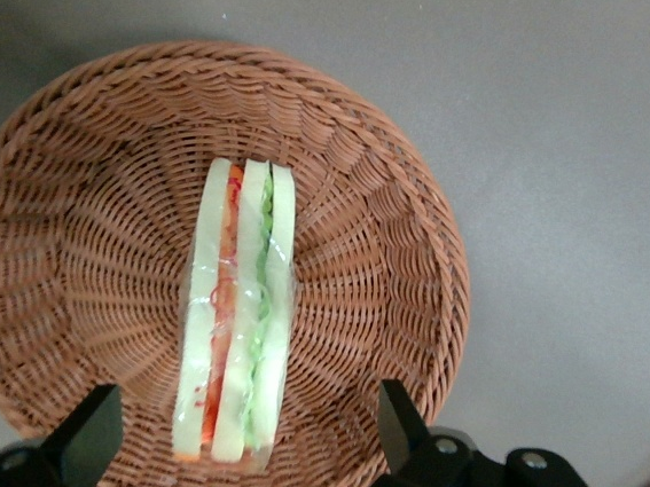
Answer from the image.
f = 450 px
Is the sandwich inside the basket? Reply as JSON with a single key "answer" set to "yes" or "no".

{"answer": "yes"}

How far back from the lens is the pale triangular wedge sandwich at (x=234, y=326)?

0.203 meters.

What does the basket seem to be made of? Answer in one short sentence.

It seems to be made of woven wicker.

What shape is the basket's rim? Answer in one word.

Round

